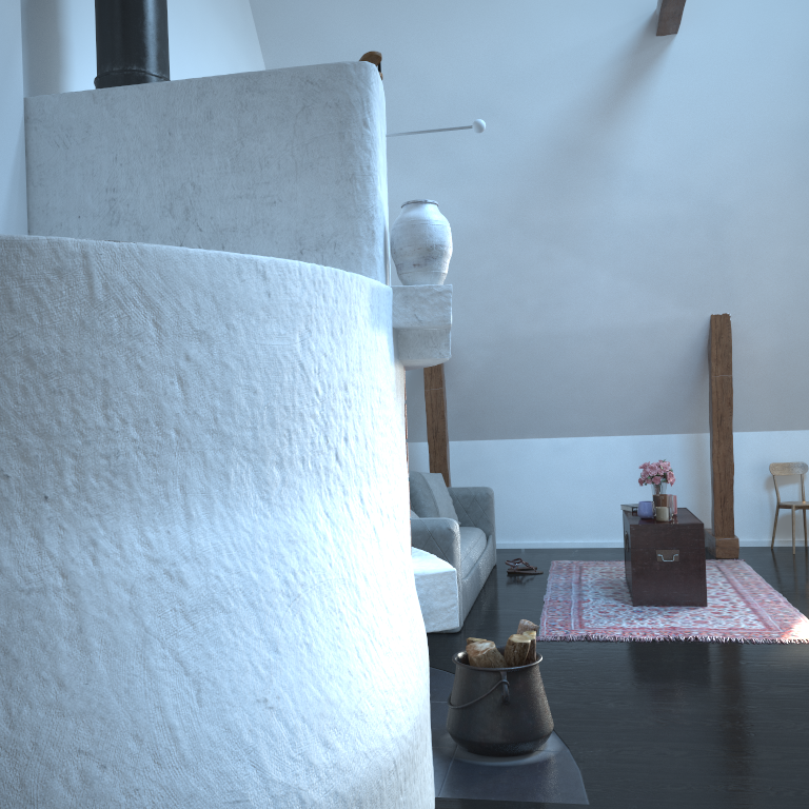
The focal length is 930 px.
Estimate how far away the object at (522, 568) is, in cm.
686.2
